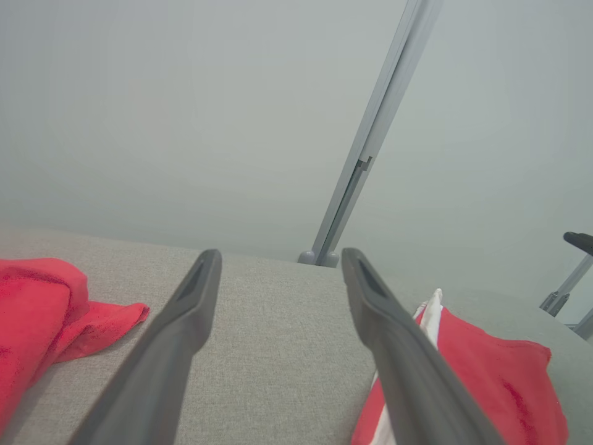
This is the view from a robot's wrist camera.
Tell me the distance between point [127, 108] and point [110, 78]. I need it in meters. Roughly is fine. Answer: Straight line: 0.05 metres.
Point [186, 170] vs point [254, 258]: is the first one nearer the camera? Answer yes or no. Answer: No
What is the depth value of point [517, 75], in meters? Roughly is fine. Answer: 0.69 metres.
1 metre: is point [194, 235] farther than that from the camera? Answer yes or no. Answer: No
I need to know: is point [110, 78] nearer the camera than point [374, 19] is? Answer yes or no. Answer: Yes
